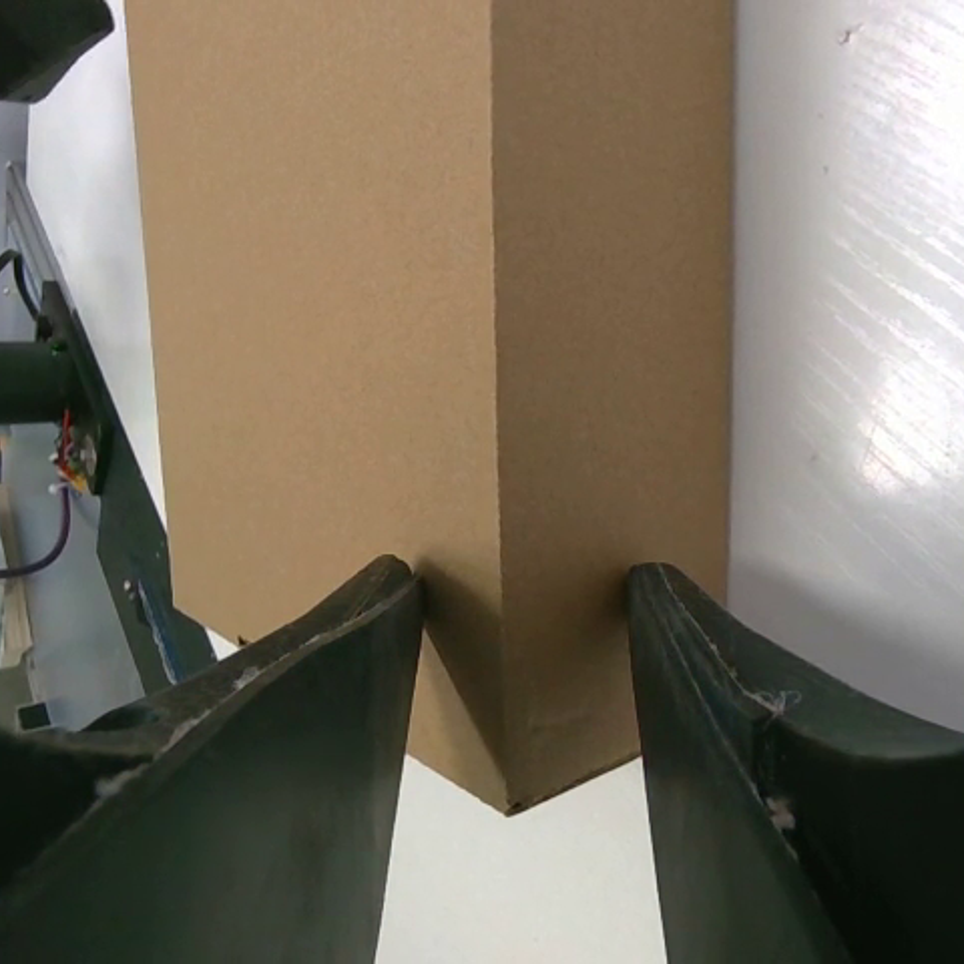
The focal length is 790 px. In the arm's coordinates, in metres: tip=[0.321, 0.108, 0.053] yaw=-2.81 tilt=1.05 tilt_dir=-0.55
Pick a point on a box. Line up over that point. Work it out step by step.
Box: pixel (438, 221)
Going straight down, the gripper lands at: (526, 574)
Gap right in the image ≈ -0.007 m
Gap up in the image ≈ 0.064 m
Image right, in the arm's axes = (cos(yaw), sin(yaw)) = (cos(-2.81), sin(-2.81)) = (-0.946, -0.326)
Image up, in the arm's axes = (-sin(yaw), cos(yaw)) = (0.326, -0.946)
Move = gap right · image right + gap up · image up = -0.007 · (-0.946, -0.326) + 0.064 · (0.326, -0.946) = (0.027, -0.058) m
Target = tip + move = (0.321, 0.108) + (0.027, -0.058) = (0.348, 0.050) m
Length of the move = √(0.027² + (-0.058)²) = 0.064 m
Lined up to begin with (within 0.02 m)? 0.064 ≥ 0.02, so no
